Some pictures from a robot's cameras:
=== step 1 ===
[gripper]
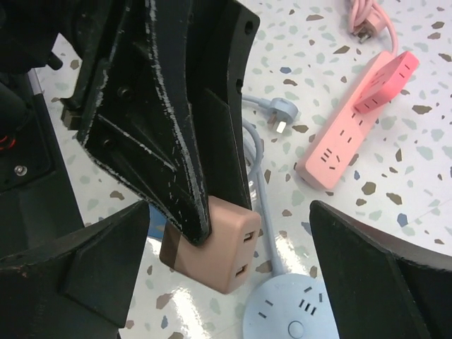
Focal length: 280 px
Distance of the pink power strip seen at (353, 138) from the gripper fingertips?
23.1 cm

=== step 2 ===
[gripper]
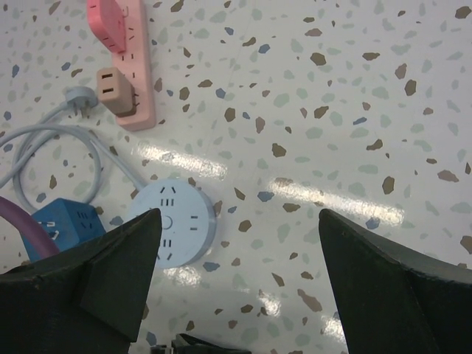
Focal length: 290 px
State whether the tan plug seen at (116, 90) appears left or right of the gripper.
left

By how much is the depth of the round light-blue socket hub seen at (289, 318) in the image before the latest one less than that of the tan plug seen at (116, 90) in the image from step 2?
5.6 cm

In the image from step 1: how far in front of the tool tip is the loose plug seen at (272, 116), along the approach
19.5 cm

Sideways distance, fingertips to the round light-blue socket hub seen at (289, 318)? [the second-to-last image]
5.6 cm right

